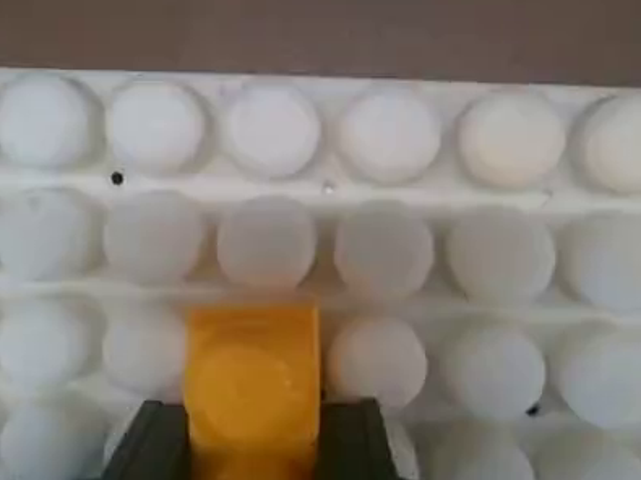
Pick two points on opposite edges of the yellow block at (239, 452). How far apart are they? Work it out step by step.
True size: about 2.5 cm
Opposite edges: (192, 452), (315, 452)
Apparent size = 315 - 192 = 123 px
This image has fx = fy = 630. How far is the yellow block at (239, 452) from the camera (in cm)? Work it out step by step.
Depth = focal length * true size / apparent size = 630 * 2.5 / 123 = 12.8 cm
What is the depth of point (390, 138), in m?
0.163
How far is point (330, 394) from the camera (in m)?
0.173
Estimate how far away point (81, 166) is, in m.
0.180
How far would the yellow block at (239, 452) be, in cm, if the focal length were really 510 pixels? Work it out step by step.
Depth = focal length * true size / apparent size = 510 * 2.5 / 123 = 10.4 cm
